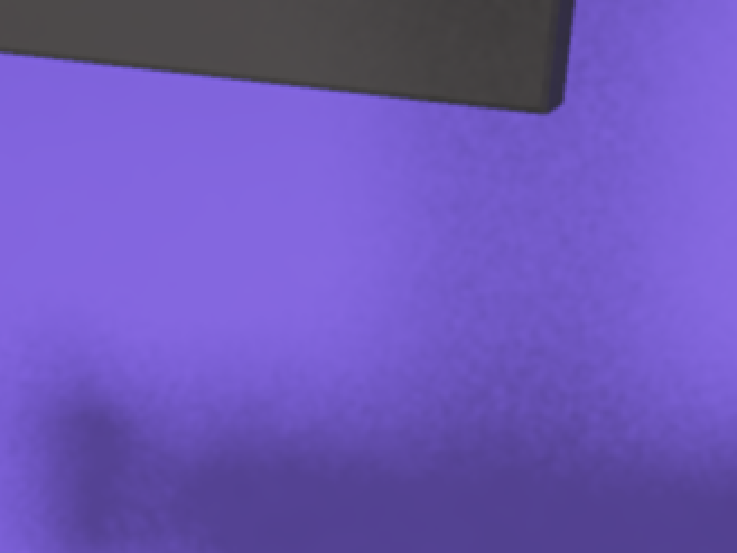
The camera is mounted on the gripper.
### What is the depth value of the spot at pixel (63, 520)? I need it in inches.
8.0 in or so.

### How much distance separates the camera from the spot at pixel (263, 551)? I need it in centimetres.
19.7 cm or so.

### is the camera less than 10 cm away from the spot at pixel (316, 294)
nope

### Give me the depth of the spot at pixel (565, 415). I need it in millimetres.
The camera is 184 mm from the spot at pixel (565, 415).

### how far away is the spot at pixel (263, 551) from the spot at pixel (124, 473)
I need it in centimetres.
roughly 2.4 cm

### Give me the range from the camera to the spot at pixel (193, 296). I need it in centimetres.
The camera is 19.2 cm from the spot at pixel (193, 296).

